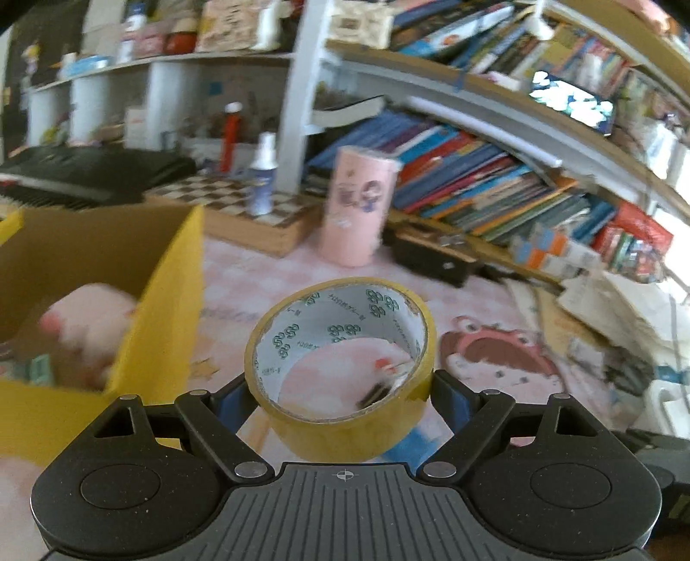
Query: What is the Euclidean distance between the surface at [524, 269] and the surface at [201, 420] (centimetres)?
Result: Around 58.8 centimetres.
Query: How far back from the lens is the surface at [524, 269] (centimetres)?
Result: It's roughly 52.9 centimetres from the lens.
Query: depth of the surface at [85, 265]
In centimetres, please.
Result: Estimated at 25.8 centimetres.
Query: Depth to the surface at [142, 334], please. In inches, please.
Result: The surface at [142, 334] sits about 5.5 inches away.
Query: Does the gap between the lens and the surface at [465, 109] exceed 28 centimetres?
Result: Yes.
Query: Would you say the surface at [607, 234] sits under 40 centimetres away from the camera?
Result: No.
